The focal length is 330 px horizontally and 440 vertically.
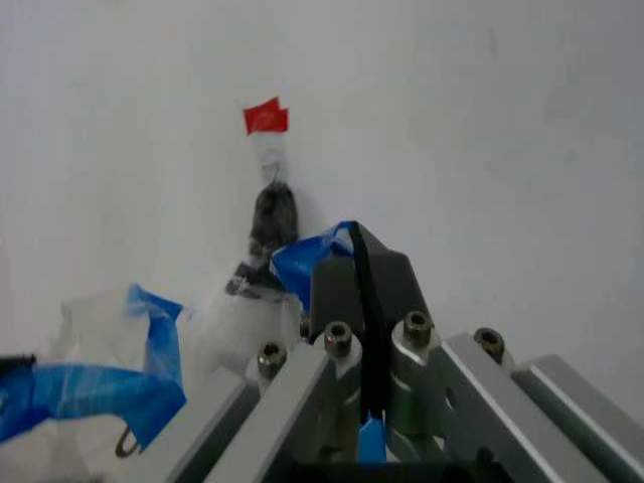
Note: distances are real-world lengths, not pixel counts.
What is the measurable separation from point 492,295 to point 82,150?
0.60m

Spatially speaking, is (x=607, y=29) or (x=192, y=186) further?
(x=192, y=186)

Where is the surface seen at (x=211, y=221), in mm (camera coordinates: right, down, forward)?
(-149, -22, 454)

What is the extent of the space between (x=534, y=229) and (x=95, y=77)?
0.60 m

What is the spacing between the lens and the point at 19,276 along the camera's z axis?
0.58m

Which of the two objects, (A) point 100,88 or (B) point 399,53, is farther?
(A) point 100,88

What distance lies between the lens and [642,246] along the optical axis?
325 millimetres

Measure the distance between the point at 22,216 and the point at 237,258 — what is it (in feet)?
1.37

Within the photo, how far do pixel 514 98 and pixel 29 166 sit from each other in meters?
0.71

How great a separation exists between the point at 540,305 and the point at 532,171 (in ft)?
0.36

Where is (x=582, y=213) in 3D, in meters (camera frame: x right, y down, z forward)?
(0.273, -0.022, 0.335)

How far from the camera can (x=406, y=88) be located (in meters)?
0.36

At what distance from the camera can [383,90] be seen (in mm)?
370

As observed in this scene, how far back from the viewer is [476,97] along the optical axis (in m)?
0.35

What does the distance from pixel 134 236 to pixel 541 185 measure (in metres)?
0.54

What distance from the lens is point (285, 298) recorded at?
38.9 cm

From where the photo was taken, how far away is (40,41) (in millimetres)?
495

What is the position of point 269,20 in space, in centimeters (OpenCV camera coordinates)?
(-6.0, -20.2, 39.4)

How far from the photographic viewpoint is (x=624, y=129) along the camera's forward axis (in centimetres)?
31.6

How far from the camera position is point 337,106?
38.7cm

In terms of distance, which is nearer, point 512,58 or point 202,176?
point 512,58
